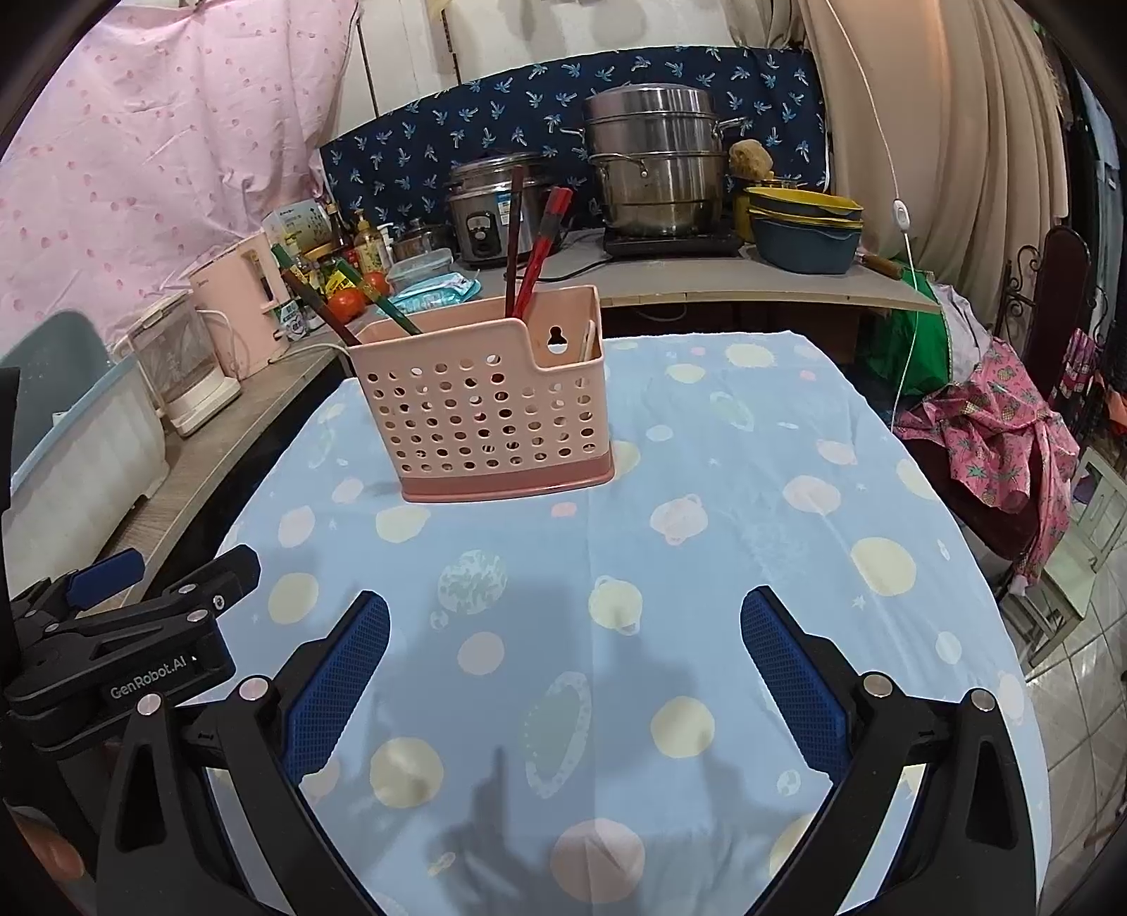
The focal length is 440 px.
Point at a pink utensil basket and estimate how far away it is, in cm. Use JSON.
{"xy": [487, 405], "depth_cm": 30.5}
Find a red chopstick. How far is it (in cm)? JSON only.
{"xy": [561, 195], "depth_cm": 25.6}
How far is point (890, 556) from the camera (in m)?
0.24
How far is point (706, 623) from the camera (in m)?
0.24
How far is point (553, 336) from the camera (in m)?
0.34
